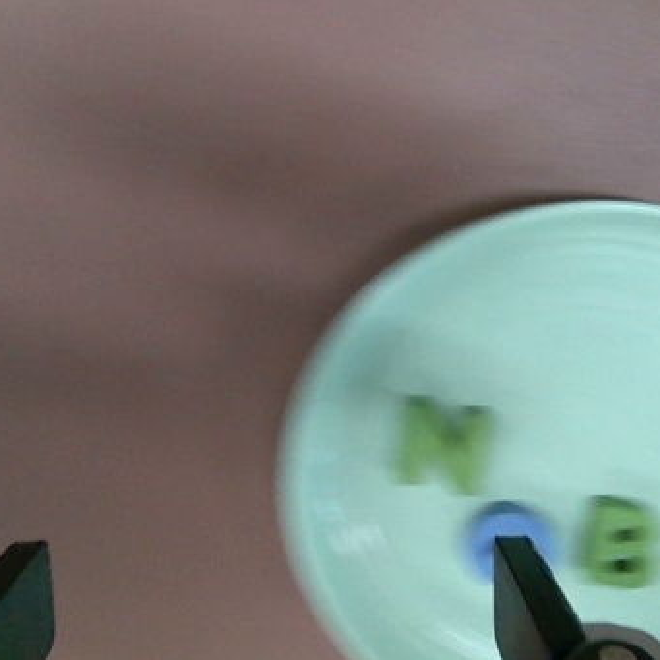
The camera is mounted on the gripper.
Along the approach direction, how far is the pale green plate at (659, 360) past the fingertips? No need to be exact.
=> Looks like 8 cm.
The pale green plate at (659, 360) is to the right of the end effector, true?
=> Yes.
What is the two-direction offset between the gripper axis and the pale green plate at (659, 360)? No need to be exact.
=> Shift 12 cm right and 2 cm up.
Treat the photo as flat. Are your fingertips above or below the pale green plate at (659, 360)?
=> In the photo, the fingertips are below the pale green plate at (659, 360).
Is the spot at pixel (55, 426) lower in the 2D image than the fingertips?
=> No.
